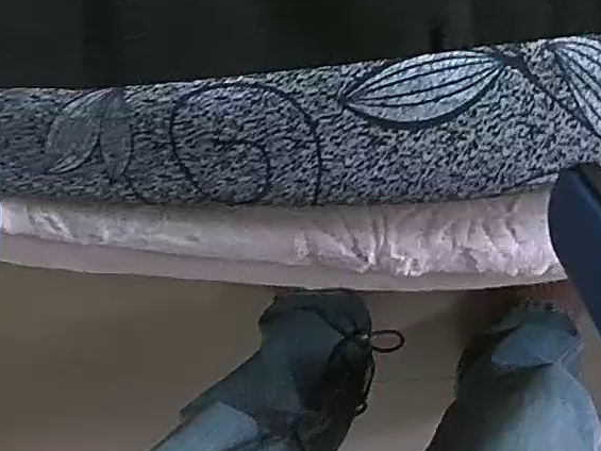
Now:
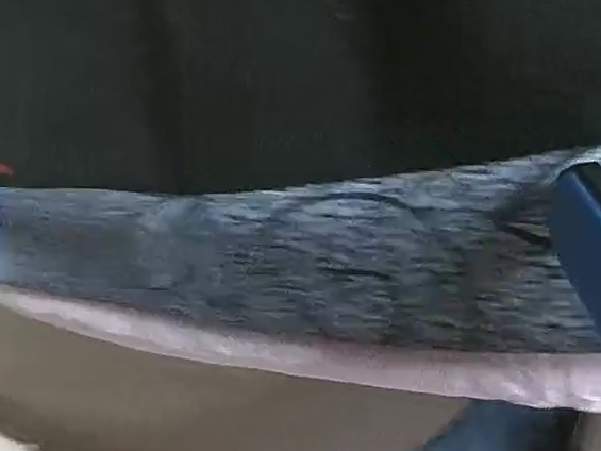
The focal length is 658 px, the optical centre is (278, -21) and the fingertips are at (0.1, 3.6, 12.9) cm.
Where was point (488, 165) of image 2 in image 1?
[339, 66]
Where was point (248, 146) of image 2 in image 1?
[166, 50]
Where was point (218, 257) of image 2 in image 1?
[128, 136]
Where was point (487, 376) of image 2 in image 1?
[322, 238]
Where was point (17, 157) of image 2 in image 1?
out of view
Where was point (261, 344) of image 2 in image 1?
[144, 220]
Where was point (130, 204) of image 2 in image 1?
[54, 97]
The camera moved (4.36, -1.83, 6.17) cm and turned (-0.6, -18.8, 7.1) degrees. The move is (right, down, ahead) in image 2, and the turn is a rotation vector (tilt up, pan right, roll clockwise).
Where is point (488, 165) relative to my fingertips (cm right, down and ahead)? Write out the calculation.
Match in image 1: (339, 66)
Lens distortion: too large to triangulate
Depth by eye ≈ 12.2 cm
Right of the camera ≈ 4.2 cm
Down from the camera ≈ 3.7 cm
Offset = (right, down, depth) − fingertips = (4.2, 3.7, 12.2) − (0.1, 3.6, 12.9) = (4.1, 0.1, -0.7) cm
Would the fingertips close on that exact spot? maybe
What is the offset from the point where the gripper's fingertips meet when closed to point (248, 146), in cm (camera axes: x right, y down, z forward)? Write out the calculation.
Match in image 1: (166, 50)
Lens distortion: small
Without the rotation = (166, 50) rotated by (0.6, 18.8, -7.1) degrees = (393, 43)
Shift in x = 393 − 248 = 145 px
Pixels from centre = 393 − 278 = 115 px
Depth = (focal length × move right − pixels from centre × move ahead) ÷ shift = (658 × 4.36 − 115 × 6.17) ÷ 145 = (2868.88 − 709.55) ÷ 145 = 2159.33 ÷ 145 = 14.9 cm
Right of the camera = (x − centre x) × depth ÷ focal length = (248 − 278) × 14.9 ÷ 658 = -0.7 cm
Down from the camera = (y − centre y) × depth ÷ focal length = (146 − (-21)) × 14.9 ÷ 658 = 3.8 cm
Offset = (right, down, depth) − fingertips = (-0.7, 3.8, 14.9) − (0.1, 3.6, 12.9) = (-0.8, 0.2, 2.0) cm
Would the fingertips close on that exact spot? no
